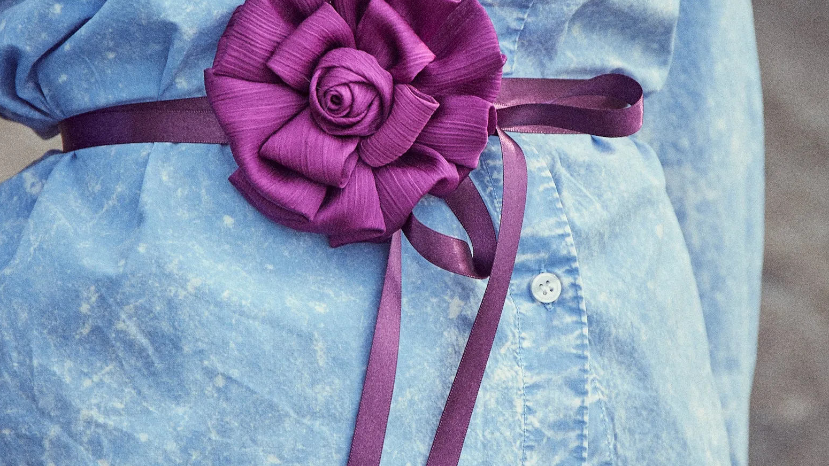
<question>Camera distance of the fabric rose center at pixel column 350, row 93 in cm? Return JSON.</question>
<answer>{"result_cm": 64}</answer>
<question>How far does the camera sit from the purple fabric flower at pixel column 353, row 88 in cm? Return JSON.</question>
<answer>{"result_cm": 64}</answer>
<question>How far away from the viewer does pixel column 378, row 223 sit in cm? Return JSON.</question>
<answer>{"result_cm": 65}</answer>
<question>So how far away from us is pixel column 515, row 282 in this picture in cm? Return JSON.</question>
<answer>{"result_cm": 68}</answer>
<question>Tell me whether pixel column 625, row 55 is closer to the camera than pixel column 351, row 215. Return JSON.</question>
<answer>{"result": false}</answer>
